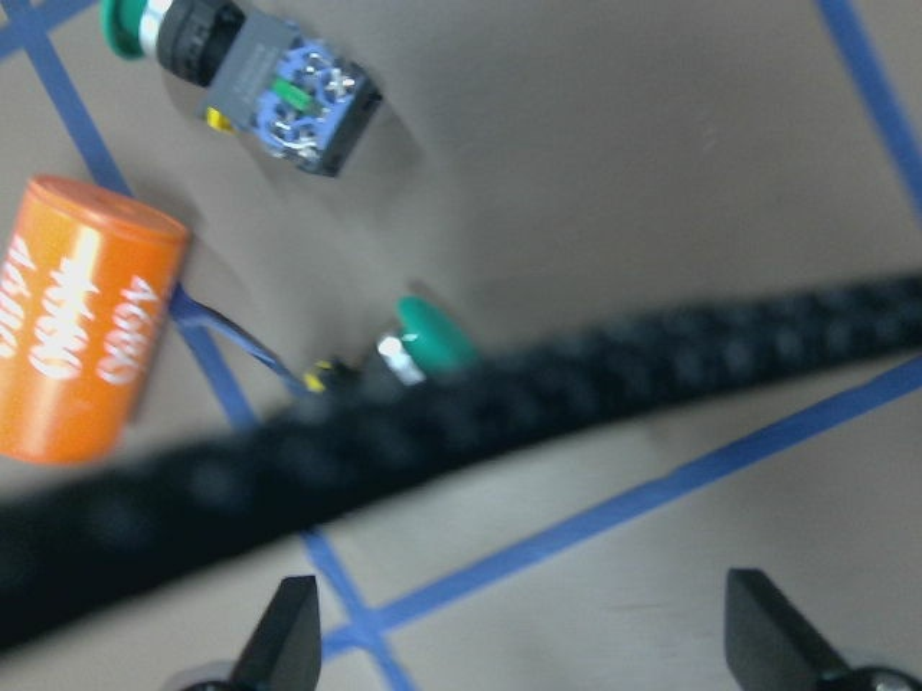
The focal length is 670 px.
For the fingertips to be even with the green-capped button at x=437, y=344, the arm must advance 5 cm.
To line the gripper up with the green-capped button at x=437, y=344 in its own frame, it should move 2 cm left and 5 cm up.
